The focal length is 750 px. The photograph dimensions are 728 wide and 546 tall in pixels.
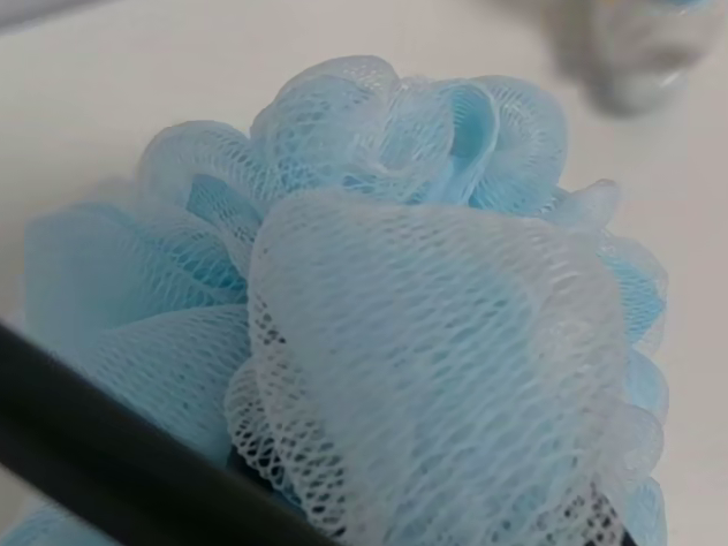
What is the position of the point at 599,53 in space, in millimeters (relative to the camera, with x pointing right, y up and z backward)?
(83, 78, -275)

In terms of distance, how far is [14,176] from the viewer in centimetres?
29.8

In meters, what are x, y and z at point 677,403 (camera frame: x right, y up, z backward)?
(0.106, -0.045, -0.256)

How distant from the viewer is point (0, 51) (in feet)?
1.030

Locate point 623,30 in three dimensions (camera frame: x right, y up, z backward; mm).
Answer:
(85, 80, -257)

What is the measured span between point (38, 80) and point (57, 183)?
48 mm

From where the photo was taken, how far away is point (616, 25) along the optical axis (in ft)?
0.844

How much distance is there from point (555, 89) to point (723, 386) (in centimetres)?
12.3

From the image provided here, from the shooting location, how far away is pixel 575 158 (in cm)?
28.2

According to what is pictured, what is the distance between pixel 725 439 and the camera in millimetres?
252

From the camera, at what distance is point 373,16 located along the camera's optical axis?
304 millimetres

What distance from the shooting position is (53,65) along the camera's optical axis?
1.017 feet

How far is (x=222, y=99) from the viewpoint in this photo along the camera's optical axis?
0.982ft

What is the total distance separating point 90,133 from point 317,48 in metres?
0.098

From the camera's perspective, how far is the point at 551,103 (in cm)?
28.8

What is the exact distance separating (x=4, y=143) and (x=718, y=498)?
30.1cm
